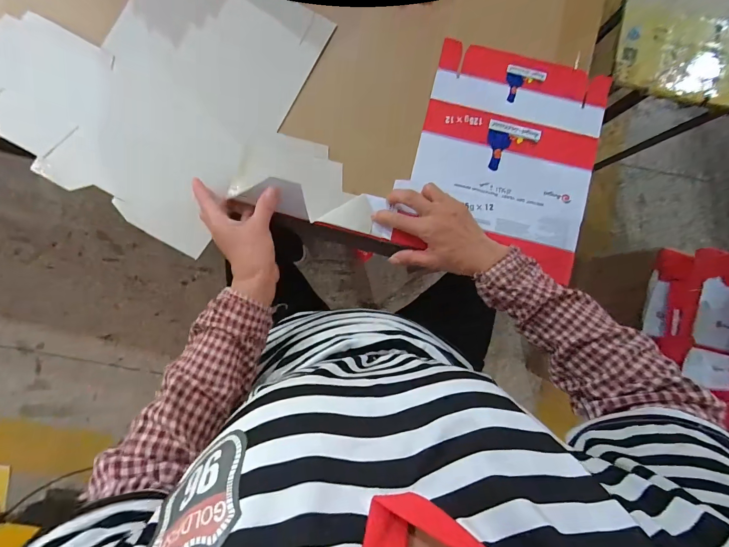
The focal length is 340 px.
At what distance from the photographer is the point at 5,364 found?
1.18 m

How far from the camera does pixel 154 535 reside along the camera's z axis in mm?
170

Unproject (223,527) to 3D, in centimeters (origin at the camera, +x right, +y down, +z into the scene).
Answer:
(-6.5, 11.6, 15.7)

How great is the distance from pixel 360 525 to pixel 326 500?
0.063ft

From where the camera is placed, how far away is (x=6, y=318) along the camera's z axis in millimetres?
1170

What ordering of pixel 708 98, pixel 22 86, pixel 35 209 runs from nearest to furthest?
pixel 22 86 → pixel 708 98 → pixel 35 209

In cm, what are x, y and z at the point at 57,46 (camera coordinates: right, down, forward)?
(-41.6, -30.8, 46.4)

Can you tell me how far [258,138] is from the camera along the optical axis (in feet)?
1.51

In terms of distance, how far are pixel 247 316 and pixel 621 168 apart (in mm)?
1484

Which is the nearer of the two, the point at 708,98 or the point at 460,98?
the point at 460,98

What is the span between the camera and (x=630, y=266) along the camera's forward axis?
0.83 meters

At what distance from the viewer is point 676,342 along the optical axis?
2.204 feet

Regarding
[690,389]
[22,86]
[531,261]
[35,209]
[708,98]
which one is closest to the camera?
[690,389]

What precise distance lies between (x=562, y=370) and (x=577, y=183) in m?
0.25

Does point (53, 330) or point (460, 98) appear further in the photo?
point (53, 330)

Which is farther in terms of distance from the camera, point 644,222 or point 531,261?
point 644,222

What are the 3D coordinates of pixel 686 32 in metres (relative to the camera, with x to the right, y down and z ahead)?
(0.652, -0.488, 0.692)

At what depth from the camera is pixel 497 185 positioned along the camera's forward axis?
0.46 metres

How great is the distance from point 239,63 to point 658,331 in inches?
36.27

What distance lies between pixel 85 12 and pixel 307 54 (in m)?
0.35

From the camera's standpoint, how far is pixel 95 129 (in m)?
0.45

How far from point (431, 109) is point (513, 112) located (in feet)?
0.38

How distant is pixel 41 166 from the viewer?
453 millimetres
